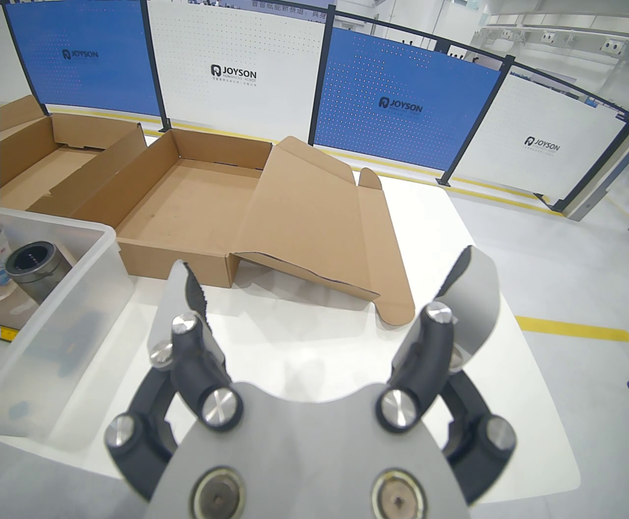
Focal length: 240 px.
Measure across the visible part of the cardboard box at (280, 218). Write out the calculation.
Actual span ~ 47.7 cm
Endpoints: (102, 184), (396, 241)
Span in pixels = sqrt((396 - 102)**2 + (241 - 184)**2) = 299 px
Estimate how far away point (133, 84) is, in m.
2.08
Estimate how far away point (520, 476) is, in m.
0.21
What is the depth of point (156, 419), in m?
0.07
